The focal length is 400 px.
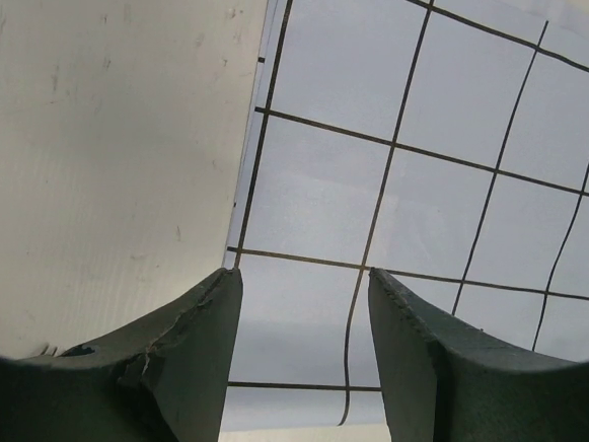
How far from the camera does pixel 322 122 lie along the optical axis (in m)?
0.237

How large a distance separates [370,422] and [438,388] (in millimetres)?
225

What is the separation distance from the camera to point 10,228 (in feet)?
0.681

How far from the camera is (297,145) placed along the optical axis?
0.774 feet

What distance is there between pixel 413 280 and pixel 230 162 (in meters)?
0.148

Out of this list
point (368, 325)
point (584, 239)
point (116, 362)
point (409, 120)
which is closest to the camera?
point (116, 362)

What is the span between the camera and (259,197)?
23.7cm

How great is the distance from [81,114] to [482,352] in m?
0.211

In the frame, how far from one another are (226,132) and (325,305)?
0.415 feet

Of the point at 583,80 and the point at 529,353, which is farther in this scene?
the point at 583,80

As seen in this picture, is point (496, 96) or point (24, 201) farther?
point (496, 96)

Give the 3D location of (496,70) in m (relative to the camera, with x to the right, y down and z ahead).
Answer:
(0.132, -0.099, 0.257)

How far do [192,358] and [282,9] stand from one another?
19.6 centimetres

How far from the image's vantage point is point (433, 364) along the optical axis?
2.77 inches

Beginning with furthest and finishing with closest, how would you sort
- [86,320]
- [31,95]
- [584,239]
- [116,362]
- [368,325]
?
[584,239]
[368,325]
[86,320]
[31,95]
[116,362]

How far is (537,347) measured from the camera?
1.039 feet

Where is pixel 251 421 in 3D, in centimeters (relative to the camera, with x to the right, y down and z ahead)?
(-2.6, 12.3, 24.2)

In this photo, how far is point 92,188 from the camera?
0.700ft

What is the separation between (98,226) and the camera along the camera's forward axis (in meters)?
0.218

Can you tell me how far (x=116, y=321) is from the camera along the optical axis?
0.758ft

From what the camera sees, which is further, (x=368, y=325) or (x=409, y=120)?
(x=368, y=325)

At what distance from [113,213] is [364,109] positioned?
0.157 m

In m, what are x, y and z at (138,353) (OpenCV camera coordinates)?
(-0.028, 0.023, 0.070)
